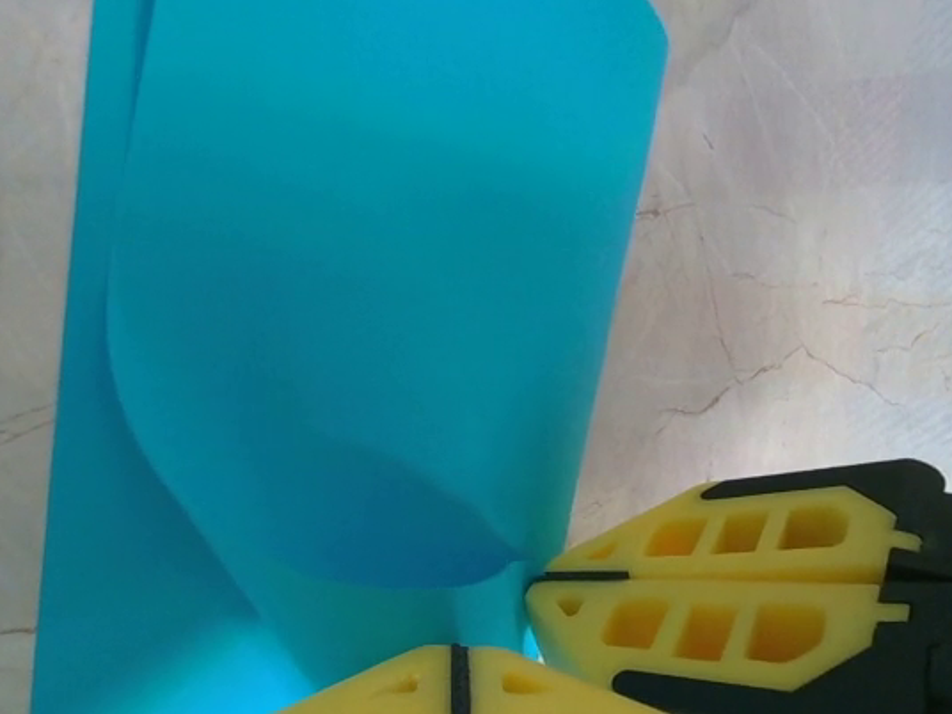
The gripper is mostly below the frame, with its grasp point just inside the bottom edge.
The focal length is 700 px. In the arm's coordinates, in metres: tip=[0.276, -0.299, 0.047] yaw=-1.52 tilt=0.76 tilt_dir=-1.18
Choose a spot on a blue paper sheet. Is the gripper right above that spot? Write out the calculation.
Blue paper sheet: pixel (356, 205)
Going straight down, the gripper lands at: (349, 613)
Error right in the image ≈ 0.004 m
Error up in the image ≈ 0.063 m
Image right, in the arm's axes = (cos(yaw), sin(yaw)) = (cos(-1.52), sin(-1.52)) = (0.051, -0.999)
Image up, in the arm's axes = (-sin(yaw), cos(yaw)) = (0.999, 0.051)
Move = error right × image right + error up × image up = 0.004 × (0.051, -0.999) + 0.063 × (0.999, 0.051) = (0.063, -0.001) m
Target = tip + move = (0.276, -0.299) + (0.063, -0.001) = (0.339, -0.300) m
Length of the move = √(0.063² + (-0.001)²) = 0.063 m
Lined up (within 0.02 m)? 0.063 ≥ 0.02, so no
